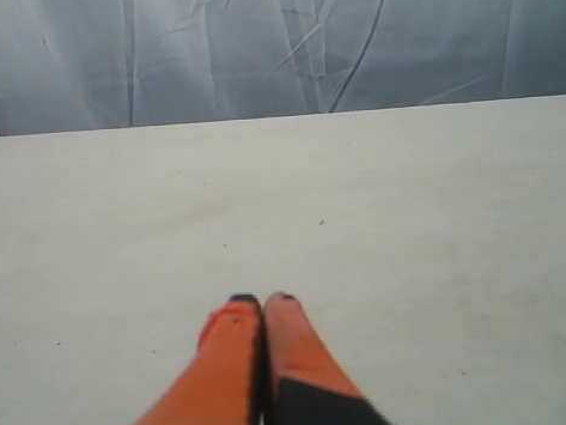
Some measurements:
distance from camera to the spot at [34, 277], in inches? 17.8
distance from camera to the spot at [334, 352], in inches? 14.9
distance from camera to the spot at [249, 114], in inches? 32.8
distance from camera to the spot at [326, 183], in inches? 21.9
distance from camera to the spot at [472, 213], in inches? 19.9
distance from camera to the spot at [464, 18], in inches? 30.7
